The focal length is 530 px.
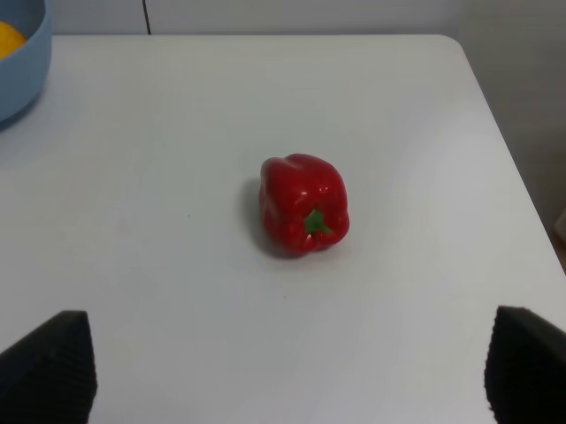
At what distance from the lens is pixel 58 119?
1.791 feet

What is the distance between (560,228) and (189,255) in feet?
3.054

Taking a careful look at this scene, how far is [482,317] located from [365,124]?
9.37 inches

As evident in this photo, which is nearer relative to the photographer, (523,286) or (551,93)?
(523,286)

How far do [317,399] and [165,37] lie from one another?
46.9 cm

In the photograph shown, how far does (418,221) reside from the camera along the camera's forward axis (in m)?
0.483

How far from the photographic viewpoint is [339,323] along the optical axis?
415mm

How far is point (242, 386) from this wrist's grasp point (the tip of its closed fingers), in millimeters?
277

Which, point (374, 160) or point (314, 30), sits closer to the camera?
point (374, 160)

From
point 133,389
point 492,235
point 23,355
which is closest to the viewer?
point 23,355

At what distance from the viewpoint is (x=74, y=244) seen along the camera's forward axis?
0.449 m

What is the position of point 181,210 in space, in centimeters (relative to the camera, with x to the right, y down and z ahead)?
(-8.9, -0.4, 47.8)

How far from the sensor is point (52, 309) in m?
0.410

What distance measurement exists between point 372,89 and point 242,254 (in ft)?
0.883

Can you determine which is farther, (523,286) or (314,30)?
(314,30)

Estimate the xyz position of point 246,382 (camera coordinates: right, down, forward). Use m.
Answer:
(-0.025, 0.119, 0.382)

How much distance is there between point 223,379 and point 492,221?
0.909 feet

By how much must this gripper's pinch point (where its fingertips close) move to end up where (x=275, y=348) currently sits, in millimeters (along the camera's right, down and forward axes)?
(-9, 69, 280)

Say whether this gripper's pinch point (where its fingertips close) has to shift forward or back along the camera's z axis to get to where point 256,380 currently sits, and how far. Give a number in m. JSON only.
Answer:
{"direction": "forward", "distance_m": 0.263}

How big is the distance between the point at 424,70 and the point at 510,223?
0.767ft

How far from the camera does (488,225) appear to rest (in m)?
0.481

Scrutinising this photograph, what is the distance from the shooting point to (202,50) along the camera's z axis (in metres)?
0.636

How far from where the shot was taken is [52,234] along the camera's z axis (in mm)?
454

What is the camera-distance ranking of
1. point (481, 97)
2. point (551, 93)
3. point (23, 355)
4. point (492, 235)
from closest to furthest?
point (23, 355)
point (492, 235)
point (481, 97)
point (551, 93)

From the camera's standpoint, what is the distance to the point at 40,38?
482 millimetres

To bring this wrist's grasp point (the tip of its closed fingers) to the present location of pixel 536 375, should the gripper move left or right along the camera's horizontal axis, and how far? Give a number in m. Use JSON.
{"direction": "right", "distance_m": 0.044}

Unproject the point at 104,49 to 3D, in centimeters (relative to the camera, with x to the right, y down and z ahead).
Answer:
(-20.5, -19.3, 62.6)
